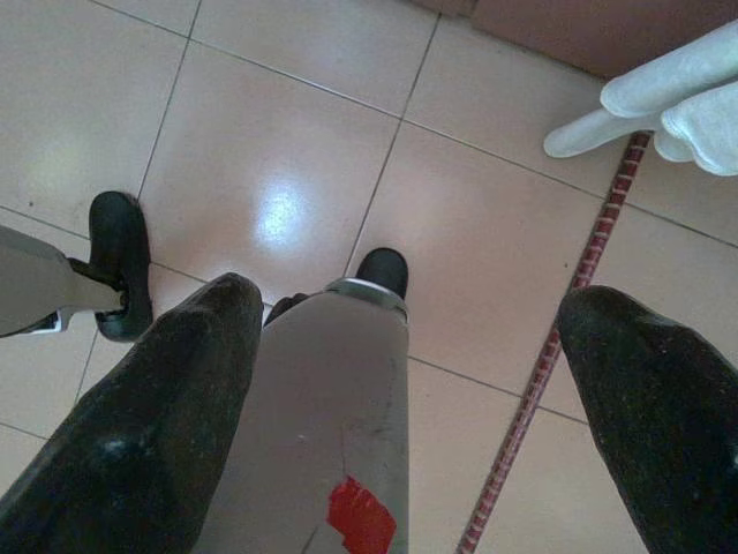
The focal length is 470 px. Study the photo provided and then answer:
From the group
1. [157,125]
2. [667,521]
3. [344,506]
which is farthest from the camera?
[157,125]

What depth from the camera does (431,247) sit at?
619 millimetres

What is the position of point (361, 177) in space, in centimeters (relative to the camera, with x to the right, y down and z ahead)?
(-0.6, -12.4, 61.2)

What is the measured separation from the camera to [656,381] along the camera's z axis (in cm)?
6.8

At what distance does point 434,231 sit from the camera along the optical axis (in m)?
0.617

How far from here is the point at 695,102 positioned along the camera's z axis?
28.4cm

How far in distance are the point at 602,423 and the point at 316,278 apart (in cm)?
55.9

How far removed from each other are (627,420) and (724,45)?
0.300 m

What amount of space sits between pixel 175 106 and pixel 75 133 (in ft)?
0.452

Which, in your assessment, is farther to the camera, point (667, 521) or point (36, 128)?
point (36, 128)

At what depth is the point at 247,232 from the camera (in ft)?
2.044

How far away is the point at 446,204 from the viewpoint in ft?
2.008

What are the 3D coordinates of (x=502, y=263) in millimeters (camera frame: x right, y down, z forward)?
(182, -10, 618)

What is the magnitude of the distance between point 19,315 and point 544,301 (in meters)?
0.584

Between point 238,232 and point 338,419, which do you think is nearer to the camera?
point 338,419

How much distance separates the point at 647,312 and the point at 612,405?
0.059 feet

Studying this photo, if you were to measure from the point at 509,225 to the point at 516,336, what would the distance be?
0.493ft

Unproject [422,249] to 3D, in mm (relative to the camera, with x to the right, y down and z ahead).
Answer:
(75, -28, 620)

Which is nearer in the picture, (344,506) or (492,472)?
(344,506)

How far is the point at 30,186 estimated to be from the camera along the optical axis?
0.612 meters

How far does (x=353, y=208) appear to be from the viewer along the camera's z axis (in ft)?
2.025

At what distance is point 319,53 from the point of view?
23.18 inches

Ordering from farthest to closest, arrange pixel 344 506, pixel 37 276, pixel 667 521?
1. pixel 37 276
2. pixel 344 506
3. pixel 667 521
